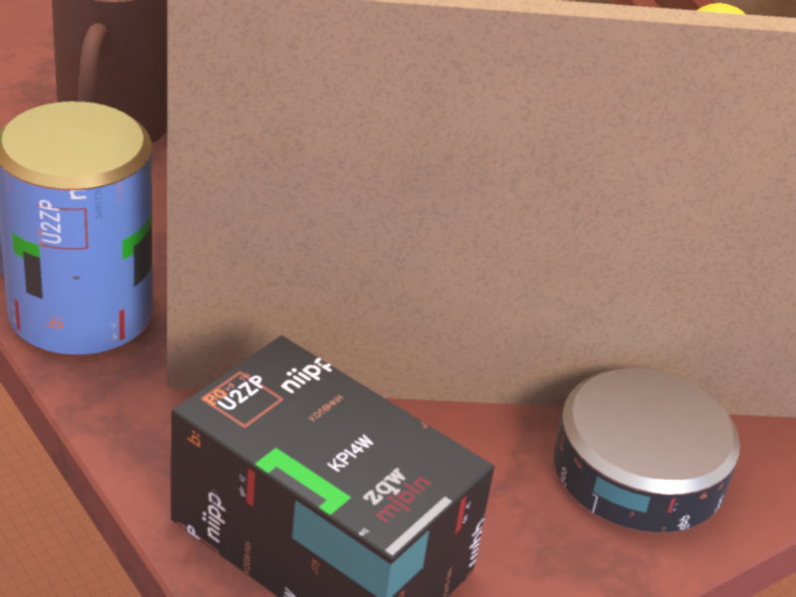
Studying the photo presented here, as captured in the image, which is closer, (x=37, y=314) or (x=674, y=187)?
(x=674, y=187)

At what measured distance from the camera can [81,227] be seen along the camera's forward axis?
672mm

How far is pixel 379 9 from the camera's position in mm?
589

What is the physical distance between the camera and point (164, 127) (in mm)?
891

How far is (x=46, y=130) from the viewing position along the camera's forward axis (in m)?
0.686

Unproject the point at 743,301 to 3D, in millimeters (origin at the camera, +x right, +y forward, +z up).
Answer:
(168, 696, -2)

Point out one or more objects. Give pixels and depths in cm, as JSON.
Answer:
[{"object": "mug", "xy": [113, 57], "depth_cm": 83.5}, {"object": "can", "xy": [645, 450], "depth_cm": 66.4}]

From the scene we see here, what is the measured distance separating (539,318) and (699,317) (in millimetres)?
79

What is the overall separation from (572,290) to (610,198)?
0.179ft

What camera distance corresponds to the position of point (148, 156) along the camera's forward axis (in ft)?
2.245

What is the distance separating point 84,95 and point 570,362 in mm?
316

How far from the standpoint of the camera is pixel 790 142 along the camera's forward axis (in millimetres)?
639

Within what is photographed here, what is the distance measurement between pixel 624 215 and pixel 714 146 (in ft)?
0.171

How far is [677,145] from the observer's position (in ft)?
2.091

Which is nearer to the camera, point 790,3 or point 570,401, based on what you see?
point 570,401

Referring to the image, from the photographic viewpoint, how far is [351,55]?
0.602 metres

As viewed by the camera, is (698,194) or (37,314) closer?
(698,194)

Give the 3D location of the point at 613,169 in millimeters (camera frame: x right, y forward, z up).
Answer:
(97, 644, 58)
